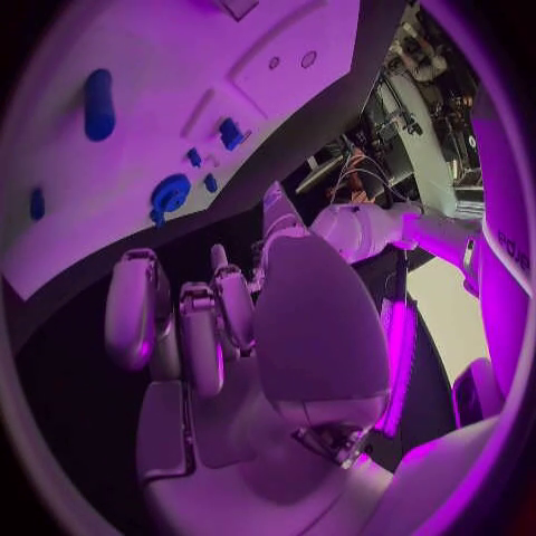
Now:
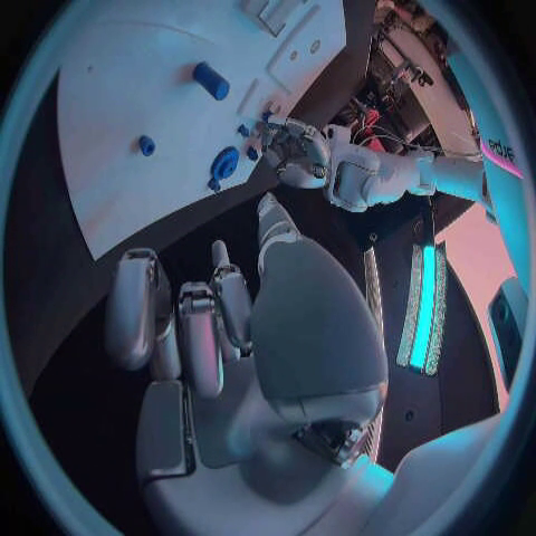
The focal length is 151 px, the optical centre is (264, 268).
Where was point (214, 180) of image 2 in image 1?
[156, 211]
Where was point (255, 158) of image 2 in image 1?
[215, 186]
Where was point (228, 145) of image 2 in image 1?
[173, 172]
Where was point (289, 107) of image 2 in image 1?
[265, 134]
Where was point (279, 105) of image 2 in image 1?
[250, 129]
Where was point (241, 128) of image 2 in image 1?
[192, 153]
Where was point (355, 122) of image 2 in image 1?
[339, 158]
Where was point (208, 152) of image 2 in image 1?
[142, 182]
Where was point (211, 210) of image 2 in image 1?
[162, 236]
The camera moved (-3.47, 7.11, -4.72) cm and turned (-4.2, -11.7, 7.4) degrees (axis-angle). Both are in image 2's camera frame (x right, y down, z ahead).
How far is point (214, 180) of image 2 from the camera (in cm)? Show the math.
In image 1: (156, 211)
Lens distortion: too large to triangulate
Depth ≈ 26.2 cm
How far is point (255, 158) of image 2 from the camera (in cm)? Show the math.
In image 1: (215, 186)
Lens distortion: too large to triangulate
Depth ≈ 29.0 cm
